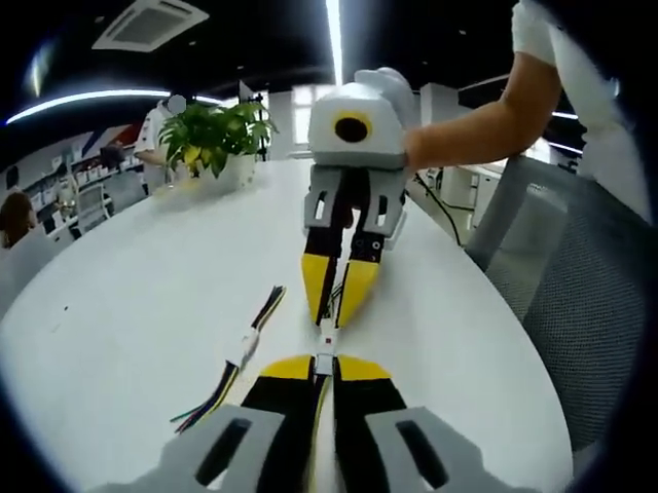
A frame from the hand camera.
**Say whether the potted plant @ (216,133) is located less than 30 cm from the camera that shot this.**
nope

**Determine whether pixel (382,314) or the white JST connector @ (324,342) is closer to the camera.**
the white JST connector @ (324,342)

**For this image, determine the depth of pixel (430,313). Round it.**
approx. 17 cm

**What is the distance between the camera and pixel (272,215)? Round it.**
approx. 40 cm

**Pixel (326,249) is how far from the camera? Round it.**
approx. 15 cm

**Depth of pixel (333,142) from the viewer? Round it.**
approx. 15 cm

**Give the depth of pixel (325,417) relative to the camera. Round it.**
approx. 10 cm

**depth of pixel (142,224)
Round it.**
approx. 44 cm

